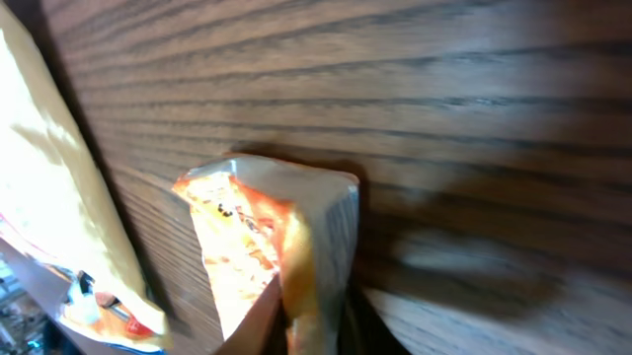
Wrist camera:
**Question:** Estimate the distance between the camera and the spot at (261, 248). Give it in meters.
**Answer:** ~0.096 metres.

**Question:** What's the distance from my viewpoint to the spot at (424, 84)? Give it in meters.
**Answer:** ~0.066 metres.

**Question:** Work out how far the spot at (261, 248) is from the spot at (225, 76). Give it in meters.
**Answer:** ~0.053 metres.

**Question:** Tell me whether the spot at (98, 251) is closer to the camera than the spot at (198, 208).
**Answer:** No.

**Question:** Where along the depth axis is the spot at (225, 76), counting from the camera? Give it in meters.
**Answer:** ~0.097 metres.

